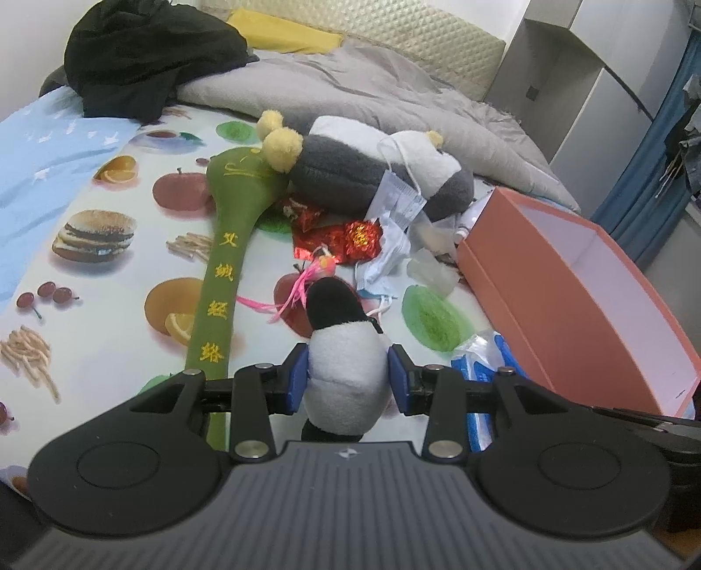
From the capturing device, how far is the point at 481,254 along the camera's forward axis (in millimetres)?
390

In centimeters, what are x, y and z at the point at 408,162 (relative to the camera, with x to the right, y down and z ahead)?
(7.7, -14.6, 40.4)

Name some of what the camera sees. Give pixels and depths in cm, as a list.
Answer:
- small panda plush (346,373): 13.5 cm
- bed (110,351): 19.3 cm

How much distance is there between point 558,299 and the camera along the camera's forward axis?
275 millimetres

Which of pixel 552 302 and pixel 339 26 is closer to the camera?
pixel 552 302

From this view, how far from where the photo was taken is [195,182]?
371 mm

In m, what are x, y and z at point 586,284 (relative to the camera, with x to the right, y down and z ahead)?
(0.444, 0.018, 0.497)

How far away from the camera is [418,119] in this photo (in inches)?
25.03

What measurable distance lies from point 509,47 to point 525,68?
0.657ft

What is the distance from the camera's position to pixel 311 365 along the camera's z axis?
141 mm

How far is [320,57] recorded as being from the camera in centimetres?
99.7

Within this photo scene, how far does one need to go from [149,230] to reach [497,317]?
395mm

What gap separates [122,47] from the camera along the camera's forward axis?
38.5 centimetres

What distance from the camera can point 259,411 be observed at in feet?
0.25

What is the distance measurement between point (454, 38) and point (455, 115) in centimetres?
127.1

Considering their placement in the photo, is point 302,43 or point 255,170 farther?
point 302,43

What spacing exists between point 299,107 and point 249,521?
63.0cm

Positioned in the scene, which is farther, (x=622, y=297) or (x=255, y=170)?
(x=622, y=297)
